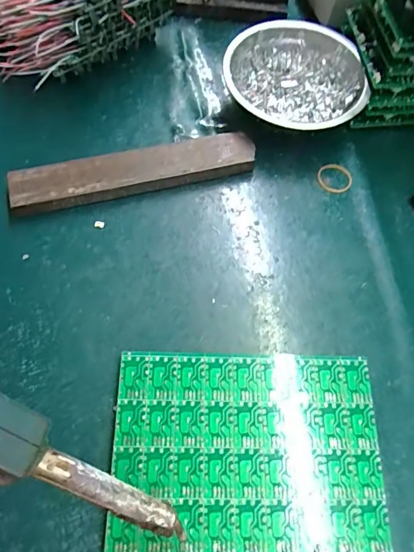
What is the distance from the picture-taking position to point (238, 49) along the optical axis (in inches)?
14.99

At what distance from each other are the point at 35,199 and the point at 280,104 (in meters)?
0.232

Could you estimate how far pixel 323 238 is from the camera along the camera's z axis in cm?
34.3

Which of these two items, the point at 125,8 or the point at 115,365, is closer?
the point at 115,365

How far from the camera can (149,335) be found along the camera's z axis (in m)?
0.305

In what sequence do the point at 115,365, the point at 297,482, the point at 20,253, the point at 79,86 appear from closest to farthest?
the point at 297,482 → the point at 115,365 → the point at 20,253 → the point at 79,86

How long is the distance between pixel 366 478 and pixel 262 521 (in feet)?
0.232

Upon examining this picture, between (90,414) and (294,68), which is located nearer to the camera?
(90,414)

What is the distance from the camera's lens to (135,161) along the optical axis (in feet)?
1.118

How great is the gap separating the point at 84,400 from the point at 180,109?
27.0 cm

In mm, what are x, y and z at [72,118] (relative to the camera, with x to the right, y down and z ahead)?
(-123, -144, 382)

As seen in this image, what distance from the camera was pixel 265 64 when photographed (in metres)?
0.405

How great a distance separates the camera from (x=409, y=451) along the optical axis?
0.282 meters

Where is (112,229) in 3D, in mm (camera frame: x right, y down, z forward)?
(-77, -38, 340)

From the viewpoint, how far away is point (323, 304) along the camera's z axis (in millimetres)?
320

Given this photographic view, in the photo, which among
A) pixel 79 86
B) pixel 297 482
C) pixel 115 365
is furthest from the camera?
pixel 79 86

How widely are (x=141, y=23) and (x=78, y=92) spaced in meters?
0.088

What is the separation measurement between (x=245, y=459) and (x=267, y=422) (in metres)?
0.027

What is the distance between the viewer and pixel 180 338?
305mm

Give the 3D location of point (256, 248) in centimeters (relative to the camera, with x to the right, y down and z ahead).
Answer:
(4.0, -2.2, 33.8)

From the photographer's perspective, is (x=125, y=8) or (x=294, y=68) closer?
(x=125, y=8)

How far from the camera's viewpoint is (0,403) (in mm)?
176

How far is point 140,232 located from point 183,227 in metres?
0.035
